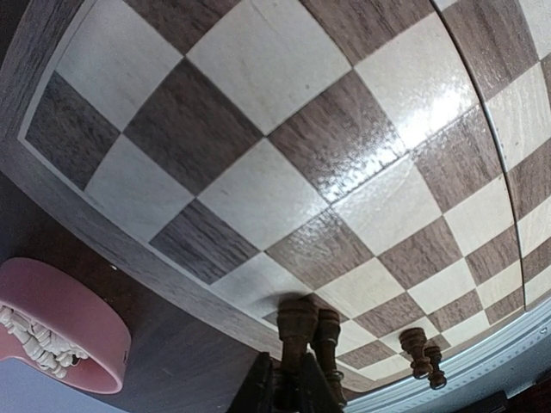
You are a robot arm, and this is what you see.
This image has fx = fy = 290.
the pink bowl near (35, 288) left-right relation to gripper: Left.
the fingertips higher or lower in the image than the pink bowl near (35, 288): Lower.
